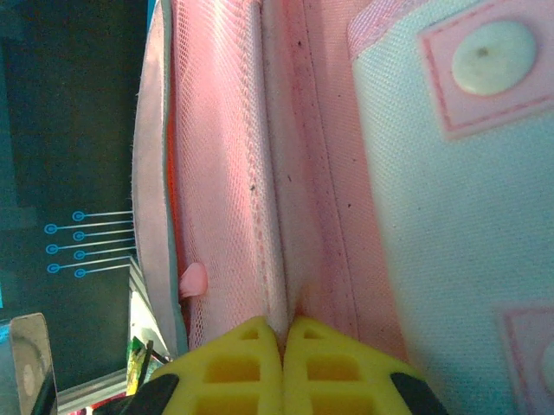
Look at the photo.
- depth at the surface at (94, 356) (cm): 68.0
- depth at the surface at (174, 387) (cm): 5.9
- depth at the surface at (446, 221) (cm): 8.2
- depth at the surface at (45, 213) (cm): 52.3
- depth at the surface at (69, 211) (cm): 54.4
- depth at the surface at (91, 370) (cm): 68.7
